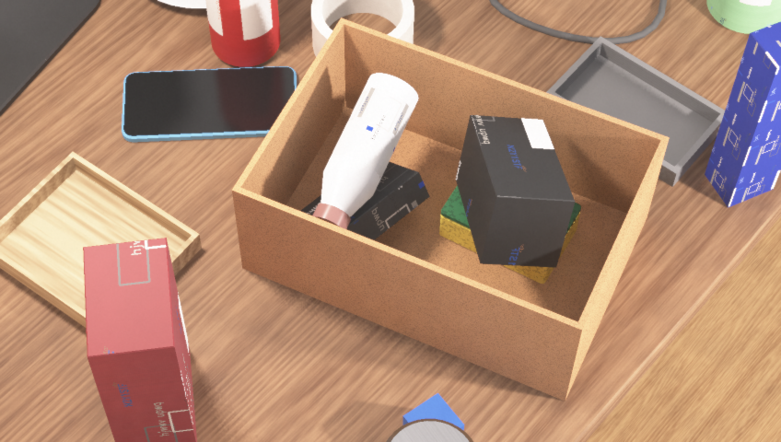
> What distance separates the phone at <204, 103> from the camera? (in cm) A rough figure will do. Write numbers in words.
one hundred forty centimetres
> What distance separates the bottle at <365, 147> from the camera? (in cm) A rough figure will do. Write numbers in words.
one hundred twenty-five centimetres
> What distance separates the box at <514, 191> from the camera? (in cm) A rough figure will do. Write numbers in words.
one hundred eighteen centimetres
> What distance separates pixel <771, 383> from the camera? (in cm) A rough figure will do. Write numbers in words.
two hundred eighteen centimetres
